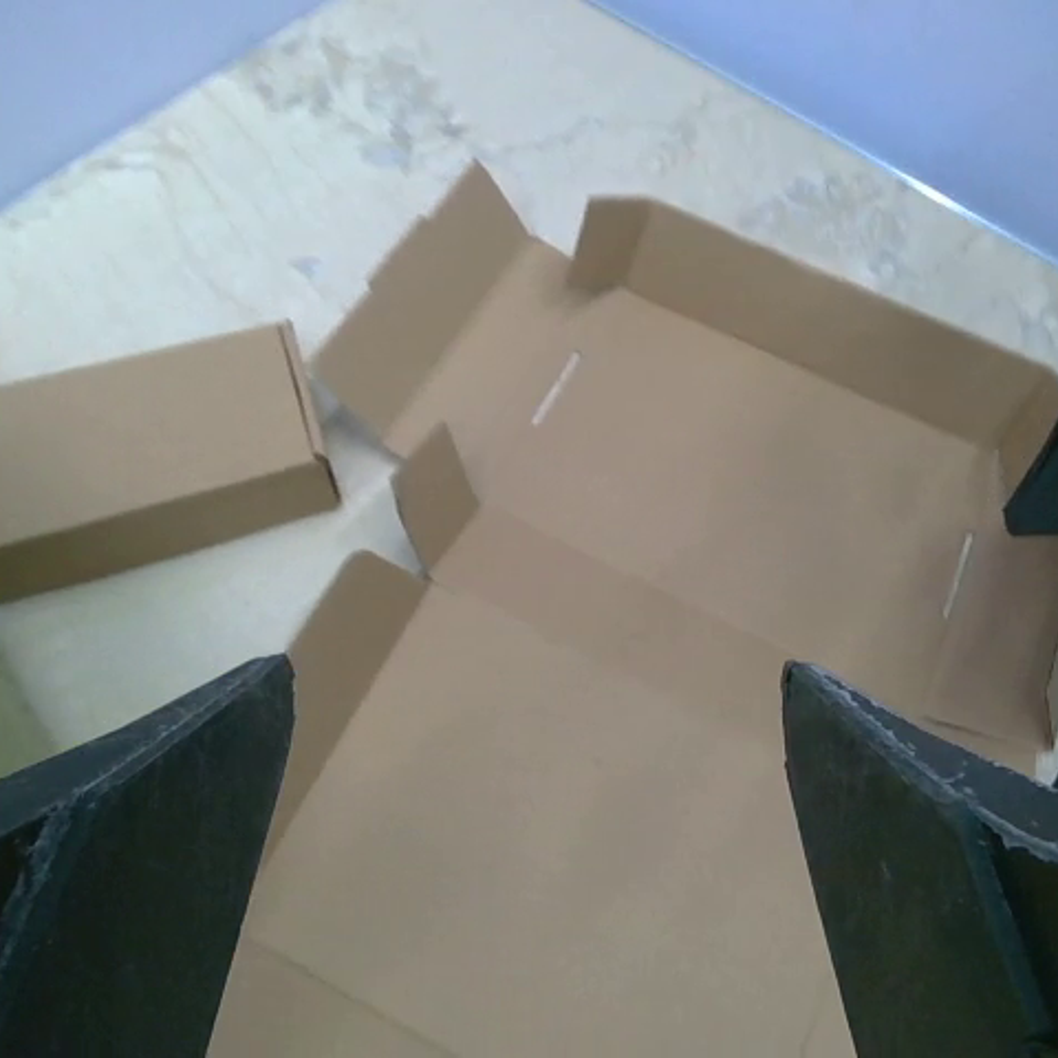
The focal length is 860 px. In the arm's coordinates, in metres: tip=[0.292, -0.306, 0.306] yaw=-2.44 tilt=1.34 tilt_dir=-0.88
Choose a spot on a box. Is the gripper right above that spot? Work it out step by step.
Box: pixel (78, 474)
Where the gripper would land: (523, 882)
Gap right in the image ≈ -0.219 m
Gap up in the image ≈ 0.172 m
Image right, in the arm's axes = (cos(yaw), sin(yaw)) = (cos(-2.44), sin(-2.44)) = (-0.764, -0.645)
Image up, in the arm's axes = (-sin(yaw), cos(yaw)) = (0.645, -0.764)
Move = gap right × image right + gap up × image up = -0.219 × (-0.764, -0.645) + 0.172 × (0.645, -0.764) = (0.278, 0.010) m
New position = tip + move = (0.292, -0.306) + (0.278, 0.010) = (0.570, -0.296) m
Distance to move = √(0.278² + 0.010²) = 0.278 m
Lined up (within 0.02 m)? 0.278 ≥ 0.02, so no
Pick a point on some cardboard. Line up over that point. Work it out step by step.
Cardboard: pixel (710, 468)
Where the gripper would land: (523, 882)
Gap right in the image ≈ 0.102 m
Gap up in the image ≈ 0.224 m
Image right, in the arm's axes = (cos(yaw), sin(yaw)) = (cos(-2.44), sin(-2.44)) = (-0.764, -0.645)
Image up, in the arm's axes = (-sin(yaw), cos(yaw)) = (0.645, -0.764)
Move = gap right × image right + gap up × image up = 0.102 × (-0.764, -0.645) + 0.224 × (0.645, -0.764) = (0.067, -0.237) m
New position = tip + move = (0.292, -0.306) + (0.067, -0.237) = (0.359, -0.543) m
Distance to move = √(0.067² + (-0.237)²) = 0.246 m
Already lined up (within 0.02 m)? 0.246 ≥ 0.02, so no
